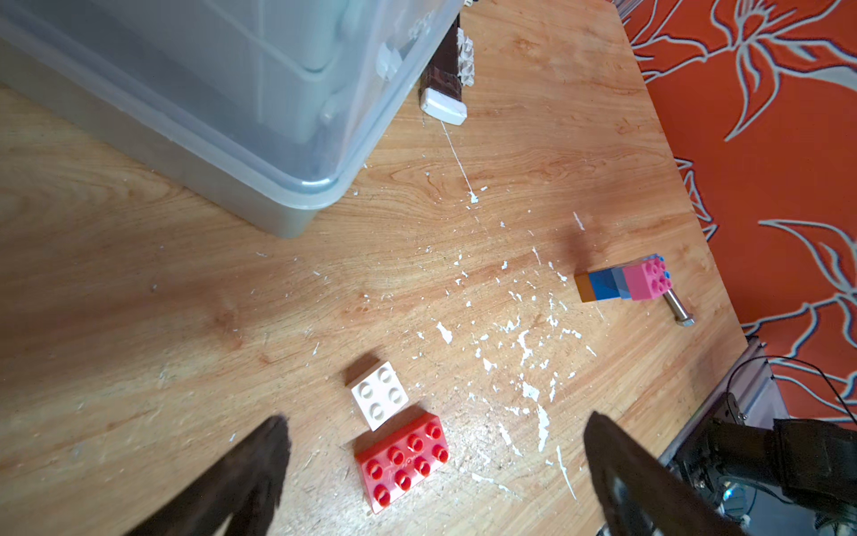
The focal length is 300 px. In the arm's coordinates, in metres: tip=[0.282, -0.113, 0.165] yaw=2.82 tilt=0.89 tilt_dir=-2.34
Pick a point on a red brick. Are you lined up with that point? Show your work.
Red brick: pixel (403, 462)
Spot straight below the gripper: (338, 392)
Error right in the image ~ 0.045 m
Error up in the image ~ -0.043 m
Image right, in the arm's axes = (cos(yaw), sin(yaw)) = (cos(2.82), sin(2.82)) = (-0.949, 0.316)
Image up, in the arm's axes = (-sin(yaw), cos(yaw)) = (-0.316, -0.949)
Move = error right * image right + error up * image up = 0.045 * (-0.949, 0.316) + (-0.043) * (-0.316, -0.949) = (-0.029, 0.055) m
Goal = tip + move = (0.282, -0.113) + (-0.029, 0.055) = (0.253, -0.058) m
Distance to move = sqrt((-0.029)**2 + 0.055**2) = 0.062 m
Lined up (within 0.02 m)? 0.062 >= 0.02, so no
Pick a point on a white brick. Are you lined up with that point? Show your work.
White brick: pixel (379, 394)
Spot straight below the gripper: (338, 392)
Error right in the image ~ 0.024 m
Error up in the image ~ 0.000 m
Image right, in the arm's axes = (cos(yaw), sin(yaw)) = (cos(2.82), sin(2.82)) = (-0.949, 0.316)
Image up, in the arm's axes = (-sin(yaw), cos(yaw)) = (-0.316, -0.949)
Move = error right * image right + error up * image up = 0.024 * (-0.949, 0.316) + 0.000 * (-0.316, -0.949) = (-0.023, 0.008) m
Goal = tip + move = (0.282, -0.113) + (-0.023, 0.008) = (0.259, -0.105) m
Distance to move = sqrt((-0.023)**2 + 0.008**2) = 0.024 m
Lined up (within 0.02 m)? 0.024 >= 0.02, so no
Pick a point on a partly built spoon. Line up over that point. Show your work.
Partly built spoon: pixel (622, 282)
Spot straight below the gripper: (338, 392)
Error right in the image ~ 0.262 m
Error up in the image ~ 0.090 m
Image right, in the arm's axes = (cos(yaw), sin(yaw)) = (cos(2.82), sin(2.82)) = (-0.949, 0.316)
Image up, in the arm's axes = (-sin(yaw), cos(yaw)) = (-0.316, -0.949)
Move = error right * image right + error up * image up = 0.262 * (-0.949, 0.316) + 0.090 * (-0.316, -0.949) = (-0.277, -0.003) m
Goal = tip + move = (0.282, -0.113) + (-0.277, -0.003) = (0.005, -0.116) m
Distance to move = sqrt((-0.277)**2 + (-0.003)**2) = 0.277 m
Lined up before moving (within 0.02 m)? 0.277 >= 0.02, so no
